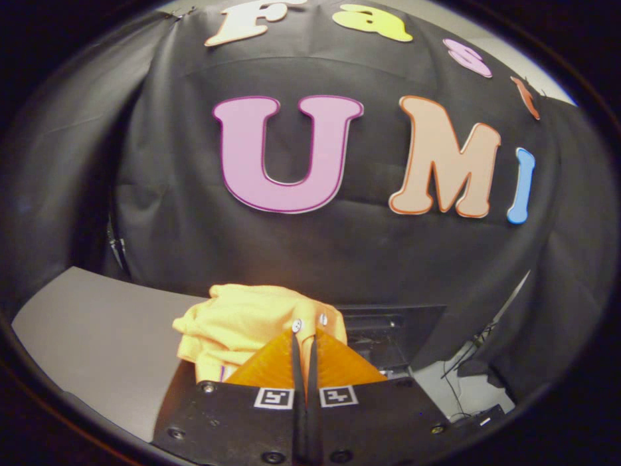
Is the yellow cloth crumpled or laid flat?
Crumpled
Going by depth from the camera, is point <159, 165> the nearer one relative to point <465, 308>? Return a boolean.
true
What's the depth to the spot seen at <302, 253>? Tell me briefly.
Roughly 517 mm.
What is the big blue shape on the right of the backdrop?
A letter I
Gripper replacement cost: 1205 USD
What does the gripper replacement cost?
The gripper replacement costs 1205 USD.
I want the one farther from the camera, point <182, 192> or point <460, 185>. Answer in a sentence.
Point <182, 192> is more distant.
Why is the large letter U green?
The large letter U isn't green; it's pinkish-purple.
